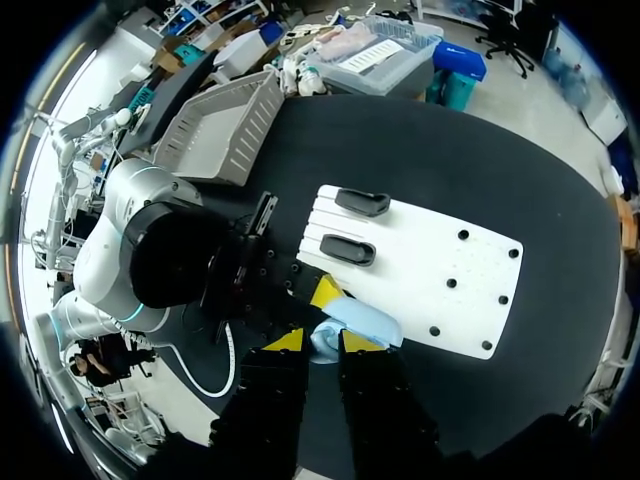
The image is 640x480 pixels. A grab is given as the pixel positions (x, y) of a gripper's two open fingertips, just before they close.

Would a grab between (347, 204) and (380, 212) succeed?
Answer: No

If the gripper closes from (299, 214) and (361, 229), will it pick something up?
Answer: No

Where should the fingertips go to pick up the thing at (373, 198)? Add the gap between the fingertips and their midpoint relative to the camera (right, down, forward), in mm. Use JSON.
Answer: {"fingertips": [[359, 224], [368, 189]], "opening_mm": 48, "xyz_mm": [49, -56, 256]}

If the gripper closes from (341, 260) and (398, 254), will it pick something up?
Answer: No

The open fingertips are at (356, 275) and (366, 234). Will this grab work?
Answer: Yes

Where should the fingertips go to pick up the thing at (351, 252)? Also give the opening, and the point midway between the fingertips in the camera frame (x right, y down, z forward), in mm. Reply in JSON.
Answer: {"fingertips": [[344, 271], [356, 232]], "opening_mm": 49, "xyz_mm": [32, 1, 255]}

